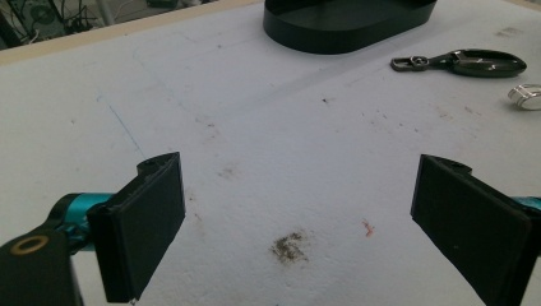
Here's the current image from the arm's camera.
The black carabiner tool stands 0.02 m high.
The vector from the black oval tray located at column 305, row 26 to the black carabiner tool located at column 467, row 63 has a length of 0.22 m.
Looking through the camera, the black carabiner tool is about 0.32 m away.
